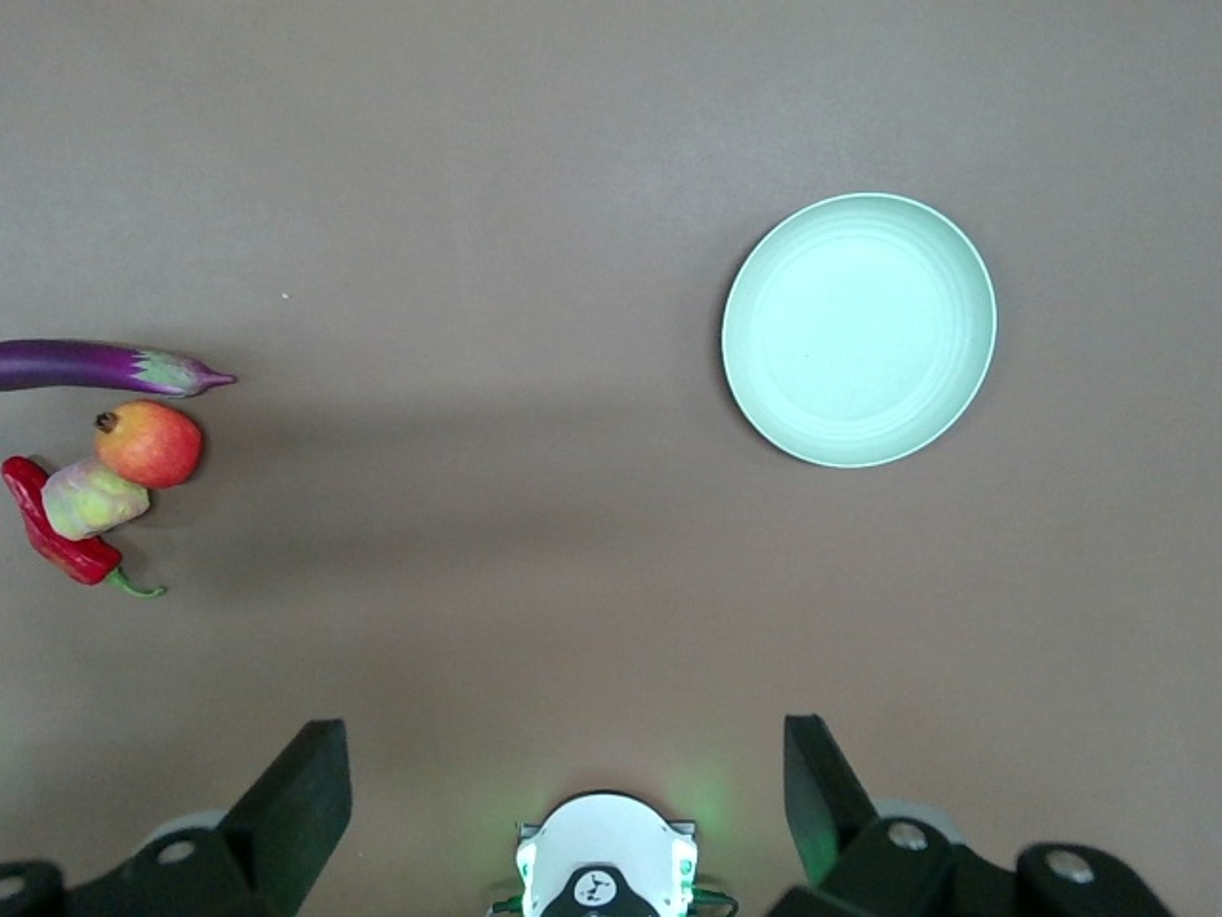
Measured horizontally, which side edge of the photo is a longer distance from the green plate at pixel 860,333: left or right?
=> left
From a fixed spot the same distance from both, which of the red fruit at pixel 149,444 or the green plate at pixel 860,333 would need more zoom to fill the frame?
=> the red fruit
